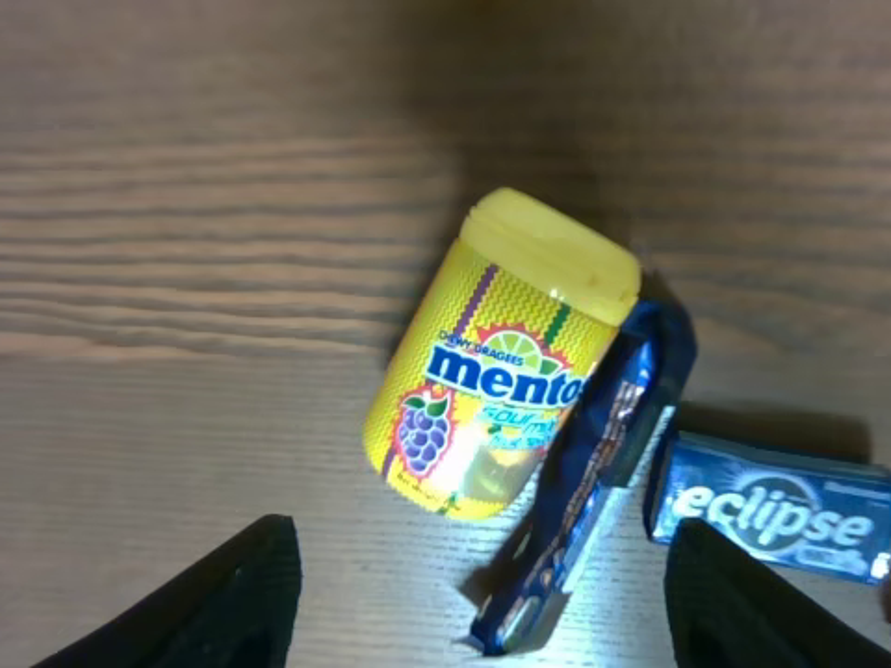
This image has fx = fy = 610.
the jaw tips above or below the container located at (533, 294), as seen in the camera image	below
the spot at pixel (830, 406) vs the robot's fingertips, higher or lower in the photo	higher
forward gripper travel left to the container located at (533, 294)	80 mm
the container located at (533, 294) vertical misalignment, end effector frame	up by 11 mm
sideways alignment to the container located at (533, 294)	right by 16 mm
